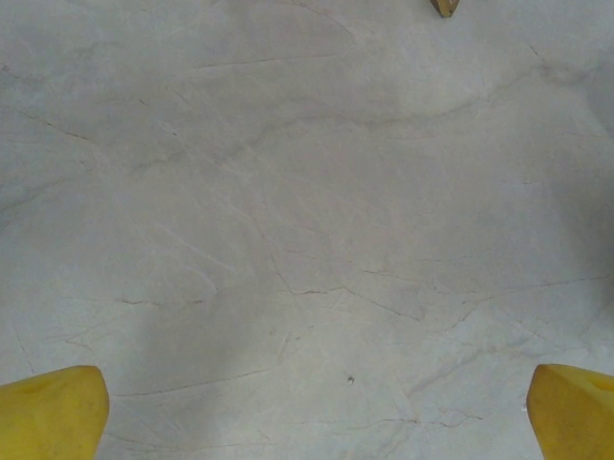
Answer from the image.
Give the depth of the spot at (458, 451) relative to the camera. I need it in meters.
0.286 meters or so.

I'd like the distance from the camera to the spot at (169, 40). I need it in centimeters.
It's 27.3 centimeters away.

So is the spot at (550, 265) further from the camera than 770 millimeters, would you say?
no

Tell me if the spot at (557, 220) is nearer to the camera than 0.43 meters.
yes

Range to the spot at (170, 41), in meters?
I'd estimate 0.273 meters.

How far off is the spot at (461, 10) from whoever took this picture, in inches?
That's 13.1 inches.

